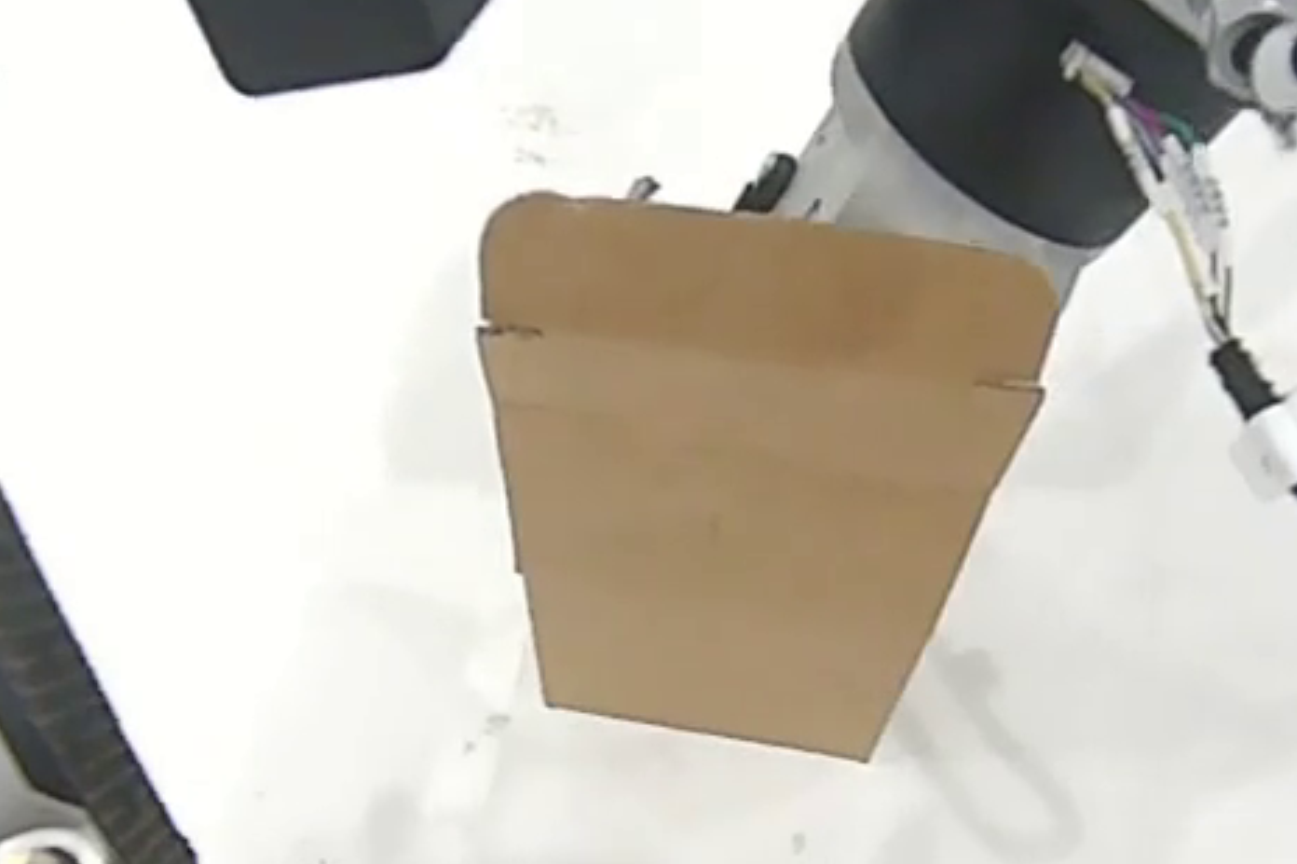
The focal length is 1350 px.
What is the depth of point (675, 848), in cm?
31.2
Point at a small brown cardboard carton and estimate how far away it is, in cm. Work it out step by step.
Location: (758, 434)
Opposite edges: (498, 433), (978, 513)
Span in the image = sqrt((978 - 498)**2 + (513 - 433)**2) = 487 px
Physical span ~ 7.7 cm
Depth = focal length * physical span / span in the image = 1350 * 7.7 / 487 = 21.3 cm
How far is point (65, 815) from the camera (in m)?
0.084
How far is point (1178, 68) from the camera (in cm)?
17.6
